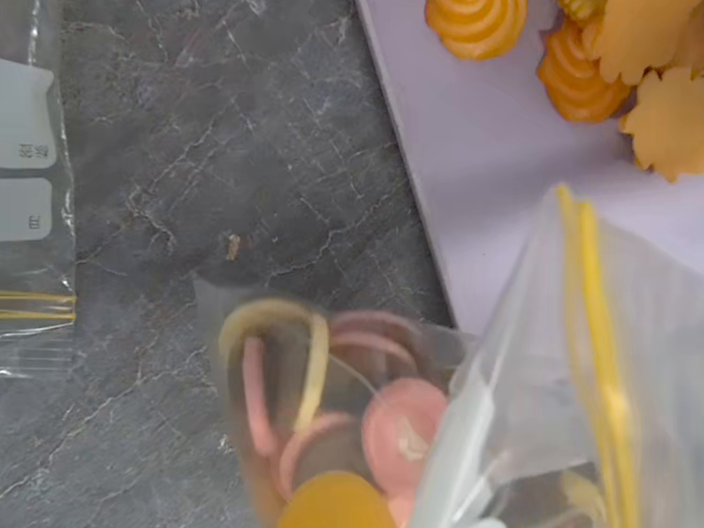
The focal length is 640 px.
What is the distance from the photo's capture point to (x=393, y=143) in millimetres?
251

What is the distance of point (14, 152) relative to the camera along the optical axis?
0.192m

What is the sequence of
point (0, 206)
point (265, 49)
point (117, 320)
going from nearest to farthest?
point (0, 206), point (117, 320), point (265, 49)

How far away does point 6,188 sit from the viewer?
0.194 metres

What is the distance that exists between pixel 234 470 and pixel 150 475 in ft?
0.094

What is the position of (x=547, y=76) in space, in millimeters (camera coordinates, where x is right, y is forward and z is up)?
(78, 258, 68)

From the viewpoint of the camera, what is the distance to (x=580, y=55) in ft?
0.824

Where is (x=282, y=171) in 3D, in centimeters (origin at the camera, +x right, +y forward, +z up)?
(-2.5, 24.1, 3.1)

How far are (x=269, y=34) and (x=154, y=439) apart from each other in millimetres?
144

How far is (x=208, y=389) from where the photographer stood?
0.226 m

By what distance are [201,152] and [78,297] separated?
2.54 inches

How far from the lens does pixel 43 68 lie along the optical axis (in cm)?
19.0

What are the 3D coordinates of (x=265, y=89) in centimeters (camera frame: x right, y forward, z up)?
(-3.2, 24.4, 5.9)

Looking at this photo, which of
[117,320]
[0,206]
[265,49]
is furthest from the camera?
[265,49]

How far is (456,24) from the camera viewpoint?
0.249 meters

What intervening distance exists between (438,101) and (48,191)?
14.2 cm

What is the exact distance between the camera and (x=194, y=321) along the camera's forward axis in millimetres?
228

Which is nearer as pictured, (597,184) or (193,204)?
(193,204)

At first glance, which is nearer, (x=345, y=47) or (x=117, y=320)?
(x=117, y=320)

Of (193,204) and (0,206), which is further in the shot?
(193,204)

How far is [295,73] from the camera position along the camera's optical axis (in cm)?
24.7

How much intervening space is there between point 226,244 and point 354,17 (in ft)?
0.314

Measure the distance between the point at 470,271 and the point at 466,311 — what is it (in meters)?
0.015
